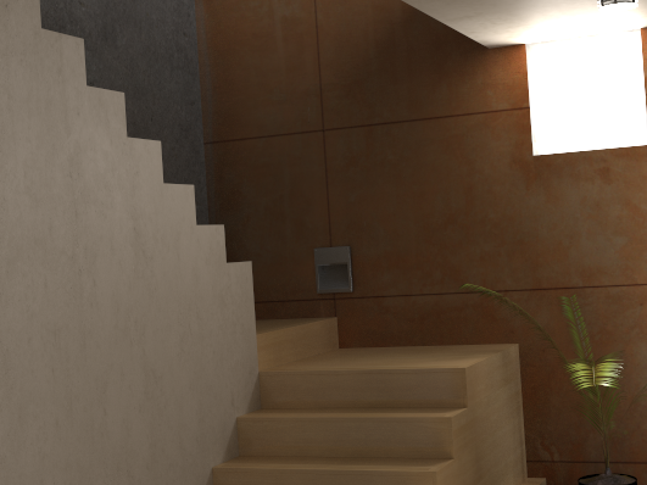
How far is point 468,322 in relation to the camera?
19.3 feet

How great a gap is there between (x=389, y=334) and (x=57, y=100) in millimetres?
2692

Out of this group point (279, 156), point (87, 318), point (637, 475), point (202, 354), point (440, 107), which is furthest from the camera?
point (279, 156)

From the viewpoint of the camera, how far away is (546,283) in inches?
225

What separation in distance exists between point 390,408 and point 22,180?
2.06 metres

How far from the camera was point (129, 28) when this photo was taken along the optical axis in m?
5.89

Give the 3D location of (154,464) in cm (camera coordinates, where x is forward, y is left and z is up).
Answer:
(442, 69, -90)

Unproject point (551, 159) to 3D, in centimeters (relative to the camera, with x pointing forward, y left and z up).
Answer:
(568, -121, 44)

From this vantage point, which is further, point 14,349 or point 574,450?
point 574,450

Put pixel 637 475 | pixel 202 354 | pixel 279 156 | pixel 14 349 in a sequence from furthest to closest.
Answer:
pixel 279 156 > pixel 637 475 > pixel 202 354 > pixel 14 349

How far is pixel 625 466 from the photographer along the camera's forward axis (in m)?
5.57

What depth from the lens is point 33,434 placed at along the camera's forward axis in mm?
3761

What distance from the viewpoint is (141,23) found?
19.7 ft

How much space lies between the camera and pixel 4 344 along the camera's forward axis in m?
3.65

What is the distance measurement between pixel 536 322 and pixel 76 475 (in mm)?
2434

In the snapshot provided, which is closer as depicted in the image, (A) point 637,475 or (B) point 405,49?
(A) point 637,475

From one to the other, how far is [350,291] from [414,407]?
4.27ft

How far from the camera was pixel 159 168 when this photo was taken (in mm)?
4589

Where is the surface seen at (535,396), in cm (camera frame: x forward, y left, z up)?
(575, -113, -82)

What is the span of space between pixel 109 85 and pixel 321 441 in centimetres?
219

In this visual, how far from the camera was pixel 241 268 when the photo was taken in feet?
17.1

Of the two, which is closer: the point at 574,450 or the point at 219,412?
the point at 219,412

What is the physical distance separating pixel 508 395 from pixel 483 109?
5.06 feet
